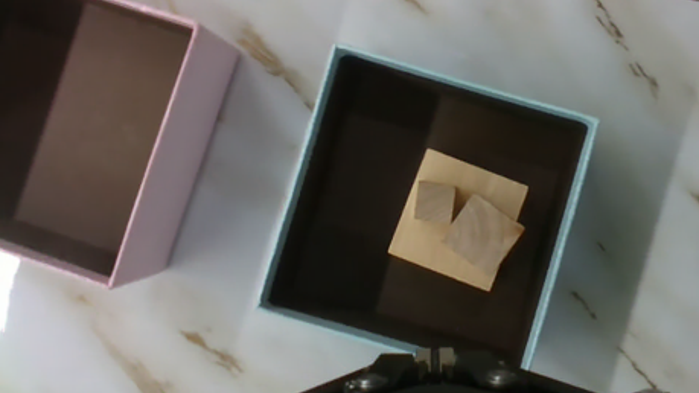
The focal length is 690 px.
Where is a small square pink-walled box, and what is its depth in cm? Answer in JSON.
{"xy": [93, 76], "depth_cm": 42.2}
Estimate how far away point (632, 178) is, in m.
0.424
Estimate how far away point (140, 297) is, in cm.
42.2
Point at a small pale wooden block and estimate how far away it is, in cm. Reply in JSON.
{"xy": [434, 194], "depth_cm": 35.0}
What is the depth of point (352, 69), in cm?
40.3
